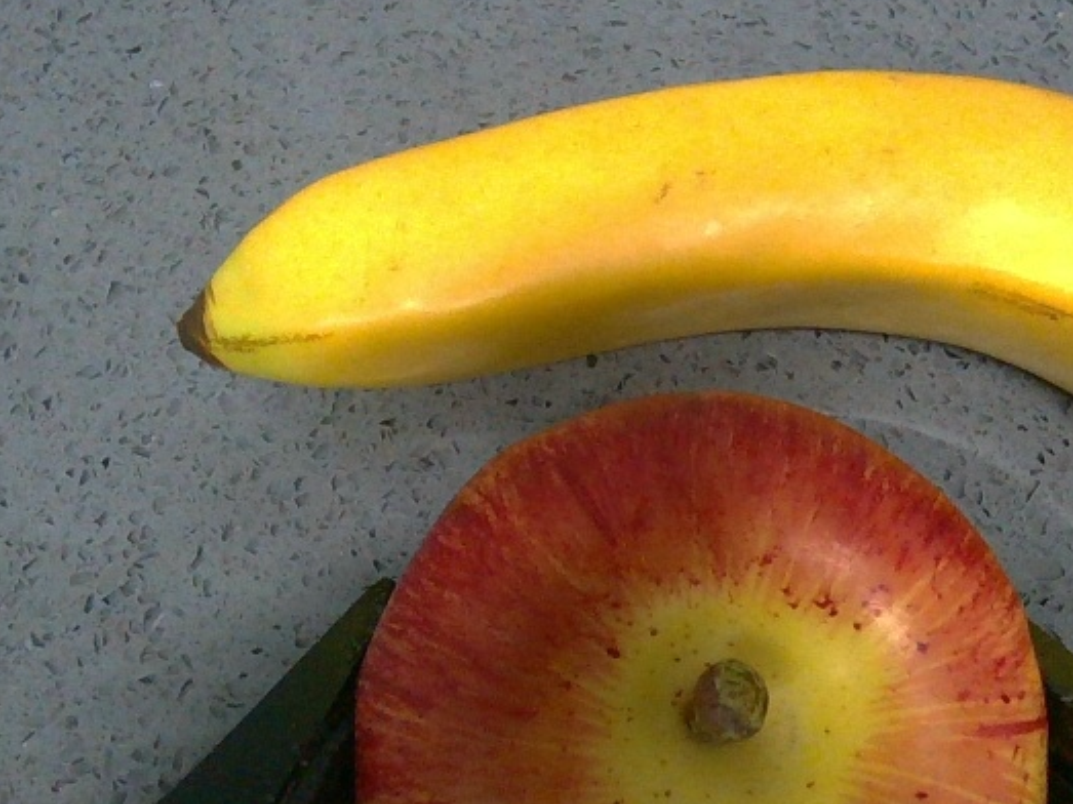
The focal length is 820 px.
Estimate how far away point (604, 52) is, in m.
0.169
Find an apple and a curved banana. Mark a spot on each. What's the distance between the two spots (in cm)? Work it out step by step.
Apple: at (698, 653), depth ≈ 6.9 cm
Curved banana: at (1049, 232), depth ≈ 11.4 cm
Gap in the image plane ≈ 7.2 cm
Depth gap = 11.4 - 6.9 = 4.5 cm
Straight-line distance = sqrt(gap in the image plane^2 + depth gap^2) = sqrt(7.2^2 + 4.5^2) = 8.5 cm
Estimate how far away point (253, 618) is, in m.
0.132
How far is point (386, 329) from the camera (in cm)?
11.8
